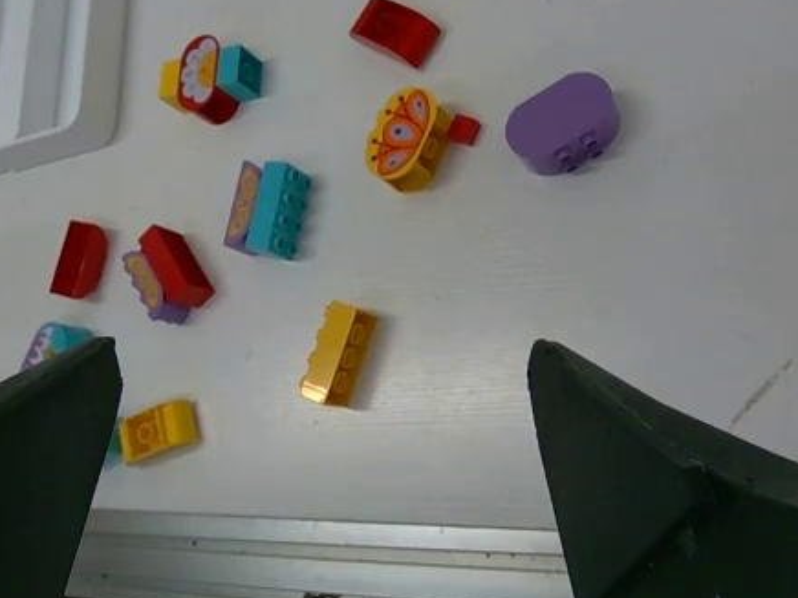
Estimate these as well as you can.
Input: Measuring each object's horizontal distance from the right edge of the image, which is closer, the purple brick at pixel [562, 128] or the lego at pixel [346, 330]?
Output: the purple brick
Input: Suppose a robot must pull the purple brick at pixel [562, 128], not push it, so it lines up with the image centre. Which side of the purple brick at pixel [562, 128] should the gripper hold, right or left?
Output: left
